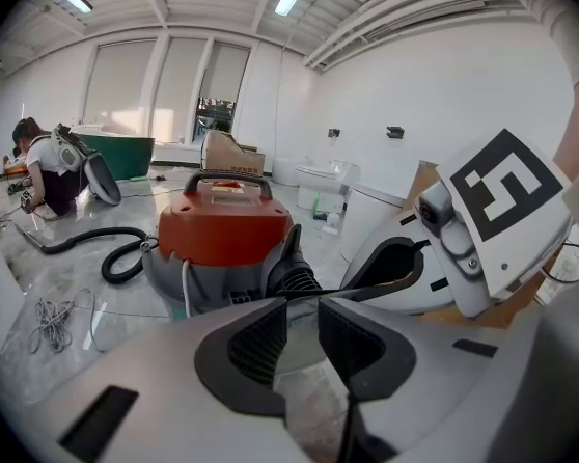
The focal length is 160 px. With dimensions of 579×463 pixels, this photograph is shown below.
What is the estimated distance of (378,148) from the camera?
5.014 feet

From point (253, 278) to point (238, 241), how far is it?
54 millimetres

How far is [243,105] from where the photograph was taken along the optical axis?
2453mm

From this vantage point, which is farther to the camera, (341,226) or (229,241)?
(341,226)

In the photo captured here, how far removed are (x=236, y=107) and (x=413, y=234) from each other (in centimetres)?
351.5

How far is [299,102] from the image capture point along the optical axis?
2.669 metres

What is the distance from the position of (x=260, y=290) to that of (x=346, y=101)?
9.265 ft

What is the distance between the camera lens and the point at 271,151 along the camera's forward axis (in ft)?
9.884

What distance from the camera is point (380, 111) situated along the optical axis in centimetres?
140.8

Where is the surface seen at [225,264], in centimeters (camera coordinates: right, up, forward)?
(-7.8, -4.0, 18.6)

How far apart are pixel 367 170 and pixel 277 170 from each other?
161.2cm

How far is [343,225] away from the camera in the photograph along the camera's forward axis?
94.3 cm

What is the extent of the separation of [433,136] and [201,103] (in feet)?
12.085

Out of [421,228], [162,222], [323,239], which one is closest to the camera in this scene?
[421,228]

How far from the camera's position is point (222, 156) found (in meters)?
1.834

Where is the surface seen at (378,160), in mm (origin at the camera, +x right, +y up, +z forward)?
(1024, 827, 1549)

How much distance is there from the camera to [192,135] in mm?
2503

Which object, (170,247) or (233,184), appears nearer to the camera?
(170,247)

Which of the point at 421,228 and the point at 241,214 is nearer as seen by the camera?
the point at 421,228

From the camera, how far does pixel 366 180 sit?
5.673ft

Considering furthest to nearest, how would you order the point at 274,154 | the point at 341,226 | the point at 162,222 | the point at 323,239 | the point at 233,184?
the point at 274,154
the point at 341,226
the point at 323,239
the point at 233,184
the point at 162,222

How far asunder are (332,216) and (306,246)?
0.606 metres

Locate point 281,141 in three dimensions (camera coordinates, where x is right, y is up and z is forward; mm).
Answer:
(-185, 1863, 2974)
